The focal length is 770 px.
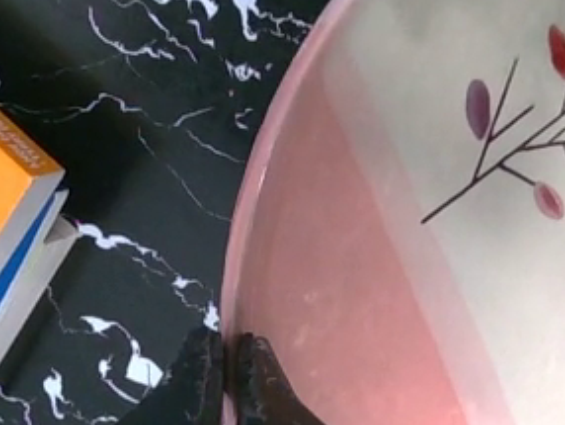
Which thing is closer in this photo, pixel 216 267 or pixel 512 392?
pixel 512 392

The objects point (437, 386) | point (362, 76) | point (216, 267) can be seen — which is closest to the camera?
point (362, 76)

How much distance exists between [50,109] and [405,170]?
20.5 cm

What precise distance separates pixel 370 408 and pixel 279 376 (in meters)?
0.05

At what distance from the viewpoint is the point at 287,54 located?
0.28 m

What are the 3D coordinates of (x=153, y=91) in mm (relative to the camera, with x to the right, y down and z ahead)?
(-51, -47, 302)

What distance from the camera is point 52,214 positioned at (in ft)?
0.95

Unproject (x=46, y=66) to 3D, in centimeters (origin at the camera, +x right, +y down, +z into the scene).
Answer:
(-9.6, -5.9, 31.3)

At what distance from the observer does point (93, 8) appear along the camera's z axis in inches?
11.90

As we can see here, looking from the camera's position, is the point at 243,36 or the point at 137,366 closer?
the point at 243,36

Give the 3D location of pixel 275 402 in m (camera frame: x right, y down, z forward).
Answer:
(-0.001, 0.027, 0.108)

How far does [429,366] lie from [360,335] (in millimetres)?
21

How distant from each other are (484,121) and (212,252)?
0.545ft

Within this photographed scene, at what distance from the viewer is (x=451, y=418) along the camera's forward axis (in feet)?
0.57

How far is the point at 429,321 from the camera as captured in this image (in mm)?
164

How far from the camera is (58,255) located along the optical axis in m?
0.32

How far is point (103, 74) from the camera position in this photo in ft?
1.00

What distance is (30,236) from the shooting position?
0.943 feet

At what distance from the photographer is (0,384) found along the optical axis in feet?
1.15

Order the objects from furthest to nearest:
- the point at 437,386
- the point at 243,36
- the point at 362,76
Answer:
the point at 243,36
the point at 437,386
the point at 362,76

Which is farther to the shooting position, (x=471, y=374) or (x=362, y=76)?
(x=471, y=374)

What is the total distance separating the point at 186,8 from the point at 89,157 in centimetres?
7.2

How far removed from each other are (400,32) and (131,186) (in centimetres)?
18.7
